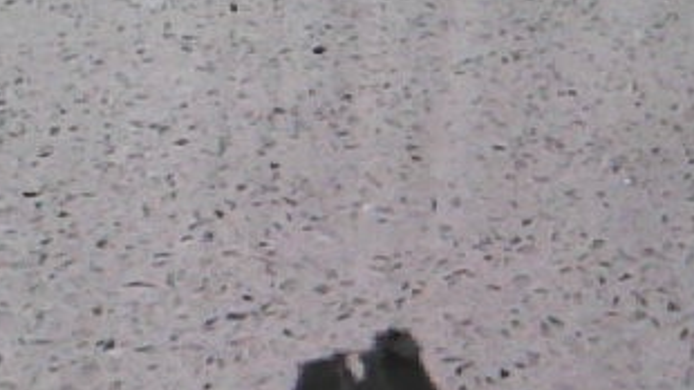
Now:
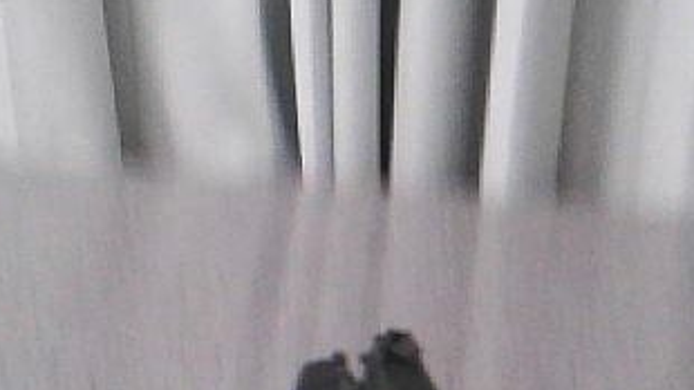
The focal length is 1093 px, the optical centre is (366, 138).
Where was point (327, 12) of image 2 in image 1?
out of view
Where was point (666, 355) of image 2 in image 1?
out of view
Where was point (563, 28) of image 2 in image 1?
out of view
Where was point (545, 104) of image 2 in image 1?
out of view
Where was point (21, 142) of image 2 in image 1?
out of view
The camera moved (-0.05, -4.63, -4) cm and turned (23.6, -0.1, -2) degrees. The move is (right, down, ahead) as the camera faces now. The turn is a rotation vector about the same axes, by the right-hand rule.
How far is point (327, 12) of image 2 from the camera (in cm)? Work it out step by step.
In image 1: out of view, so can't triangulate
Depth by eye ≈ 69.2 cm
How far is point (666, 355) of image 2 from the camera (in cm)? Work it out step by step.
In image 1: out of view, so can't triangulate
Depth by eye ≈ 46.1 cm
